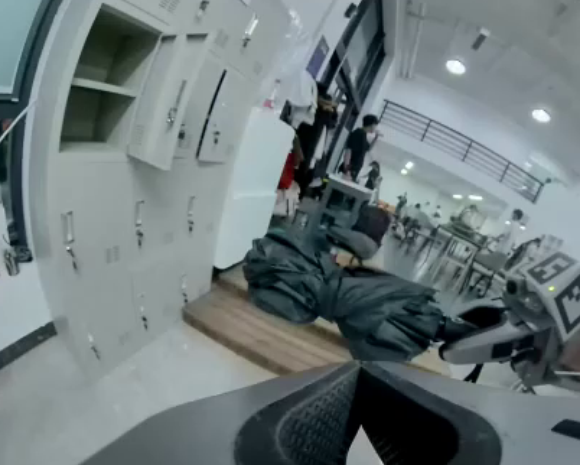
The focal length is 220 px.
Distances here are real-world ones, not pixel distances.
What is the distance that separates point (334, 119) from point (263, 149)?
3.818 ft

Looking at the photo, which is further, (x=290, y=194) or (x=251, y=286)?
(x=290, y=194)

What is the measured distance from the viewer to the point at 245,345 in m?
1.178

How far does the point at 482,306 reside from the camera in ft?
0.614

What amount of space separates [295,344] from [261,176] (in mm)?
1111

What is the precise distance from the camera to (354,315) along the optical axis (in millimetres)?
195

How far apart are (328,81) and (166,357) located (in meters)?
3.654

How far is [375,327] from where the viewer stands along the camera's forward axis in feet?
0.593

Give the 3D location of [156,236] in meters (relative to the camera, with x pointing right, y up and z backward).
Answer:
(-0.612, -0.007, -0.987)

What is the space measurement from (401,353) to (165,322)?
4.532 feet

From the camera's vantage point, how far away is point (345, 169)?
8.986 ft

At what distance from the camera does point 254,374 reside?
109.4 centimetres

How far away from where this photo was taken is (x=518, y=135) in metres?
3.368

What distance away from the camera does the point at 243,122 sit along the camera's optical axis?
1.163 m

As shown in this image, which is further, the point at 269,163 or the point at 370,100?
the point at 370,100

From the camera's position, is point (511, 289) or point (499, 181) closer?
point (511, 289)

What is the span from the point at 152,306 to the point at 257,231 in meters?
0.898

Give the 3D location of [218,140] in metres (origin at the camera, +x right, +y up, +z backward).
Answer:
(-0.364, 0.450, -1.084)

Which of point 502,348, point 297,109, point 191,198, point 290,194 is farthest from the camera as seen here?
point 290,194

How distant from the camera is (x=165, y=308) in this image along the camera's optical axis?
116.6 cm

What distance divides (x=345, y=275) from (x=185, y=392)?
3.796ft

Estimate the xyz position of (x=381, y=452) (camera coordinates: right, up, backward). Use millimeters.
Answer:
(34, -100, -64)

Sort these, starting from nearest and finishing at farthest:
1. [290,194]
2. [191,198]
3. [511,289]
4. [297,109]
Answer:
1. [511,289]
2. [191,198]
3. [297,109]
4. [290,194]
